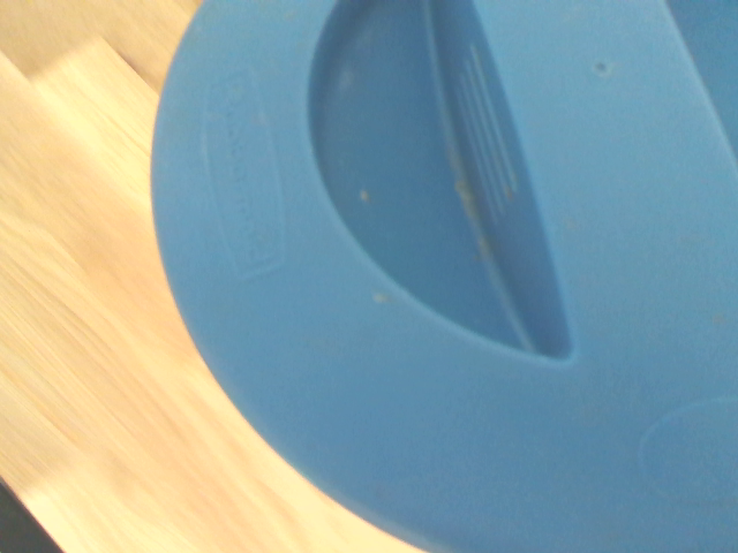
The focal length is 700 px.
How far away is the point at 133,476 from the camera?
40.8 cm

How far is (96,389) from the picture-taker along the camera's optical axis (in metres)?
0.415

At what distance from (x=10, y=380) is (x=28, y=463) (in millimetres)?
49

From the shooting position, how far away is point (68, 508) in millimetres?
400

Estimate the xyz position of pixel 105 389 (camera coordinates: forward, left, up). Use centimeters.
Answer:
(41.6, 15.6, -7.1)

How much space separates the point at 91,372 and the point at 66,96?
17.7 centimetres

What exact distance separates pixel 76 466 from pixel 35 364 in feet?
0.212

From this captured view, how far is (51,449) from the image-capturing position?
0.406 metres

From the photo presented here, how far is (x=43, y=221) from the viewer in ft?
1.418

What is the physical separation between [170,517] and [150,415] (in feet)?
0.195

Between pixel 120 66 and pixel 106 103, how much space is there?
0.027 meters

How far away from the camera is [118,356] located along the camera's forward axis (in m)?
0.421

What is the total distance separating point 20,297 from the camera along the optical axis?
422mm

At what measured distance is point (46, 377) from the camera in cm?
41.4

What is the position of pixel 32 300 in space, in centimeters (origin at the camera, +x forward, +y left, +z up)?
(42.2, 20.2, -1.8)

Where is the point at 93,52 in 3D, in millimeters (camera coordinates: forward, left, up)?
(458, 179, 142)

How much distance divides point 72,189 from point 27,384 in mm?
121

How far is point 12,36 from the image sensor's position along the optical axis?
17.91 inches
